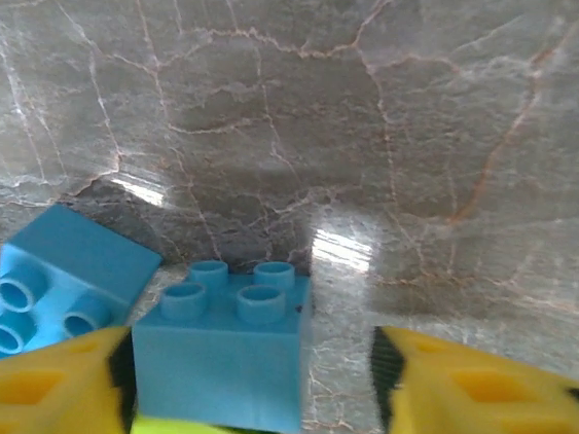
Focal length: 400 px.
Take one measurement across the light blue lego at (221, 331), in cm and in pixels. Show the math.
Actual size ≈ 3.4 cm
Endpoints: (214, 424), (227, 265)
Size in the image = √((227 − 214)² + (424 − 265)²) = 160 px
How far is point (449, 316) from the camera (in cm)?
9.8
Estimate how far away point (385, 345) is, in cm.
8.5
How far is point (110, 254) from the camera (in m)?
0.098
